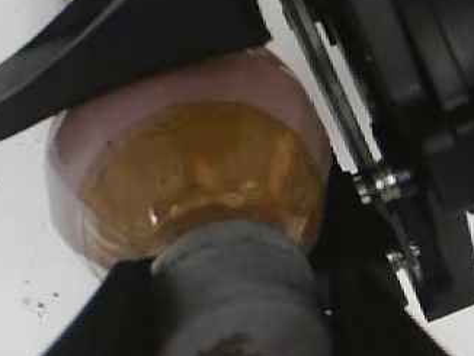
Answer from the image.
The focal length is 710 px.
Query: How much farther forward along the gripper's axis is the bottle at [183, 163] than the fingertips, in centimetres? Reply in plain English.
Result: In the pointing direction, the distance still to close between the jaws and the bottle at [183, 163] is 1.9 centimeters.
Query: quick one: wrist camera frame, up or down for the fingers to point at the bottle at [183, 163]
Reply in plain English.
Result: For the jaws to point directly at the bottle at [183, 163], the camera frame direction is up.
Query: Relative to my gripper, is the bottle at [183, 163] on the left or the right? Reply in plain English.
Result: To line up with the bottle at [183, 163], the gripper must shift left.
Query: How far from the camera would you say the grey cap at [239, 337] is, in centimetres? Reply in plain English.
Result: Relative to the camera, the grey cap at [239, 337] sits at a depth of 10.1 centimeters.
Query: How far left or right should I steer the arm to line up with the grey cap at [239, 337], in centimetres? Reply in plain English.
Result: The left/right gap between the gripper fingers and the grey cap at [239, 337] measures 0.1 centimeters to the left.
